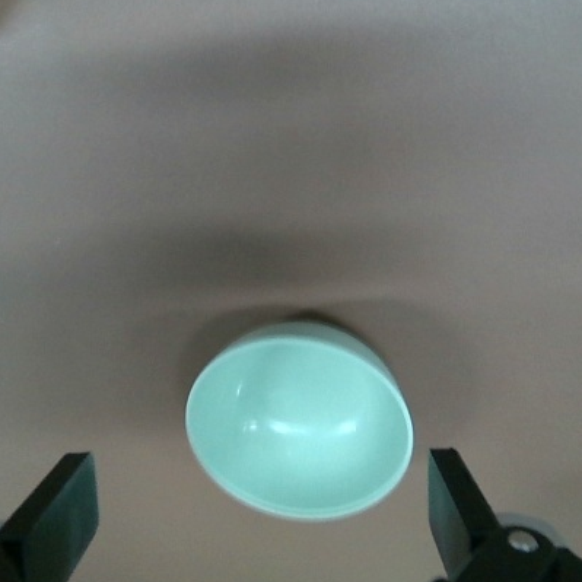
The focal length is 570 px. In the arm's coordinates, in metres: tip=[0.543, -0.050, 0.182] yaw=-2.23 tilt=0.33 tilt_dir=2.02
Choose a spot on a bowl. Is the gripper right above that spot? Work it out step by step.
Bowl: at (299, 417)
Spot straight below the gripper: (327, 227)
Gap right in the image ≈ -0.017 m
Gap up in the image ≈ -0.137 m
Image right, in the arm's axes = (cos(yaw), sin(yaw)) = (cos(-2.23), sin(-2.23)) = (-0.612, -0.790)
Image up, in the arm's axes = (-sin(yaw), cos(yaw)) = (0.790, -0.612)
Move = gap right × image right + gap up × image up = -0.017 × (-0.612, -0.790) + (-0.137) × (0.790, -0.612) = (-0.098, 0.097) m
Target = tip + move = (0.543, -0.050) + (-0.098, 0.097) = (0.445, 0.047) m
Length of the move = √((-0.098)² + 0.097²) = 0.138 m
Lined up (within 0.02 m)? 0.138 ≥ 0.02, so no
